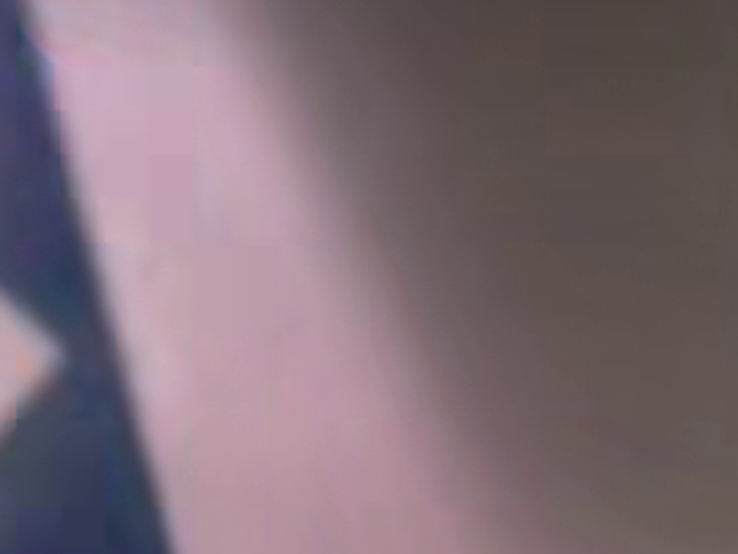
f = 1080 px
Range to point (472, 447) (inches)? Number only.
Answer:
1.7
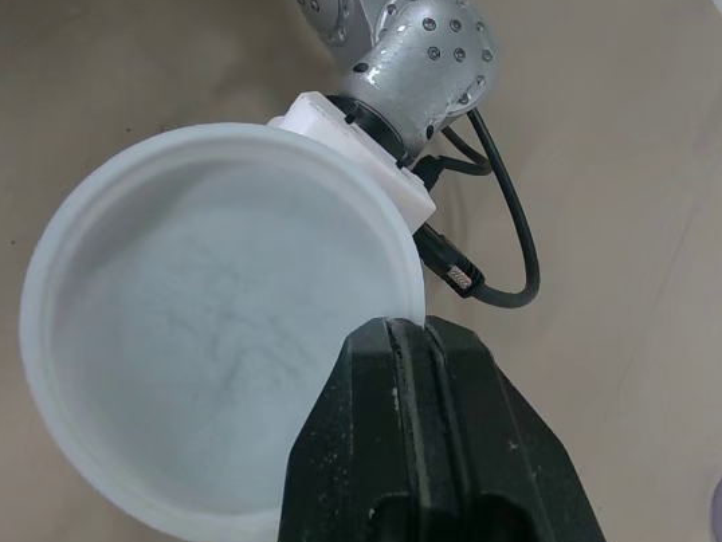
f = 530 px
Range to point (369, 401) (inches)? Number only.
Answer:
2.6
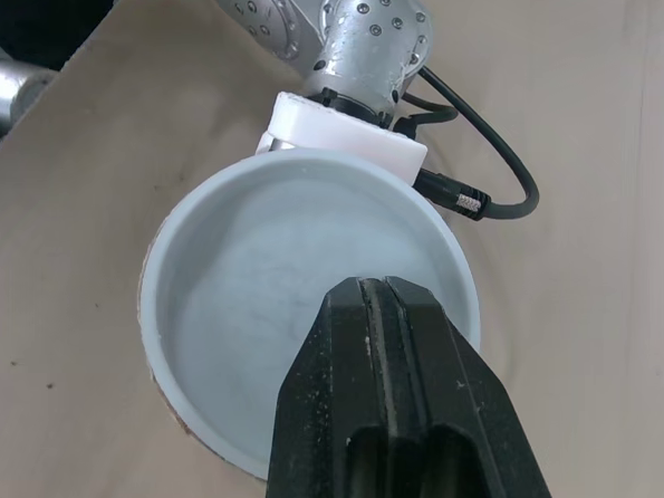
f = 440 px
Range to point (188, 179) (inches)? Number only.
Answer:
9.3
